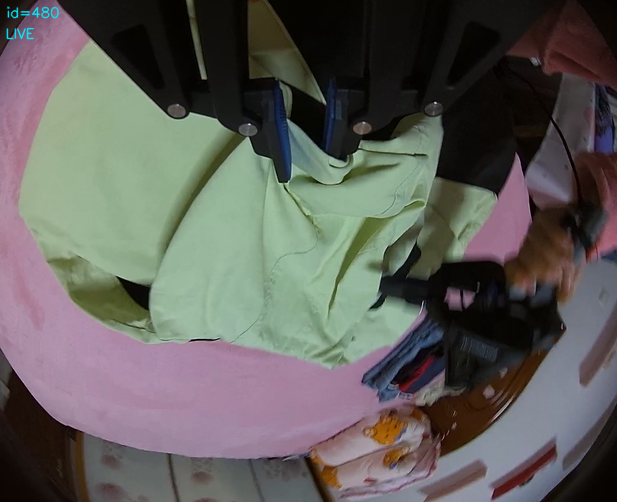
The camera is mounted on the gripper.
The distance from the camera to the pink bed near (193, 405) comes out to 15.9 inches.
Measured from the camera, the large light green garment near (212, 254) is 6.2 inches away.
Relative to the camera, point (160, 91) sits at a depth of 2.1 inches.
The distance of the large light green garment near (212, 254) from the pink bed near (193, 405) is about 19.6 inches.
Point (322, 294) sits 9.6 inches from the camera.
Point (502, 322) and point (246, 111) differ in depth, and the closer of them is point (246, 111).
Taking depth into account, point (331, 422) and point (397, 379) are 21.4 inches apart.
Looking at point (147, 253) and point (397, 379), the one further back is point (397, 379).
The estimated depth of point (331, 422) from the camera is 31.1 inches.
